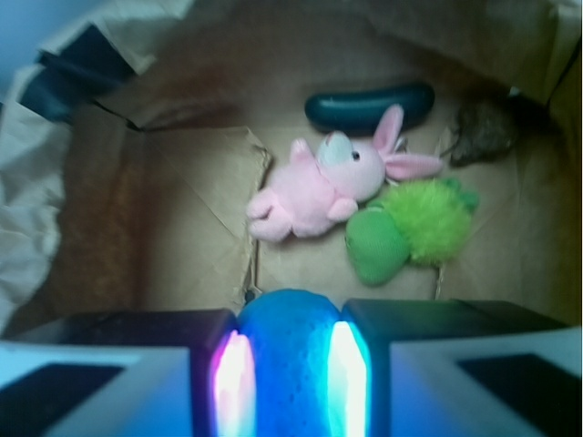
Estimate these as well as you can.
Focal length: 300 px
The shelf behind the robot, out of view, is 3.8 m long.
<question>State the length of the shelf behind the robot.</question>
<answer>The shelf behind the robot is 3.8 m long.</answer>
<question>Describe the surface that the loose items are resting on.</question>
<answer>They are resting on a creased brown surface that looks like paper or cardboard.</answer>
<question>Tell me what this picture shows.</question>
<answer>A gripper holds a dimpled blue object above a pink plush rabbit, a fuzzy green plush, a smooth dark green elongated object and a rough greyish-brown lump.</answer>
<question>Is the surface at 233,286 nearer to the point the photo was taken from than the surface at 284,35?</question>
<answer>no</answer>
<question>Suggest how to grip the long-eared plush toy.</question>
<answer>Squeeze gently around its soft body.</answer>
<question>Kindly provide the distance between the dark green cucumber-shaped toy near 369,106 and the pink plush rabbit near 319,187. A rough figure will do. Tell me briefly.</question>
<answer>Around 57 mm.</answer>
